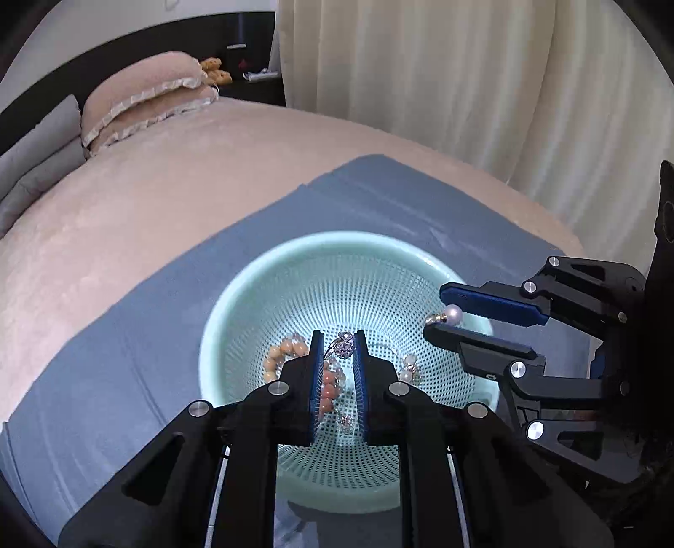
<question>Give me the range from the camera to the mint basket seen at (236, 295).</question>
<answer>The camera is separated from the mint basket seen at (236, 295) by 6.9 inches.</answer>
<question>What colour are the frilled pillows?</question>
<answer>The frilled pillows are a peachy pink.</answer>
<question>Estimate the true distance between the mint basket seen at (236, 295) and the point at (482, 110).</question>
<answer>The distance of the mint basket seen at (236, 295) from the point at (482, 110) is about 40.6 inches.</answer>
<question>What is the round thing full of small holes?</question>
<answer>It is a plastic basket, like a colander.</answer>
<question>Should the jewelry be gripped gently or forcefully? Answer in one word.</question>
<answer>Gently</answer>
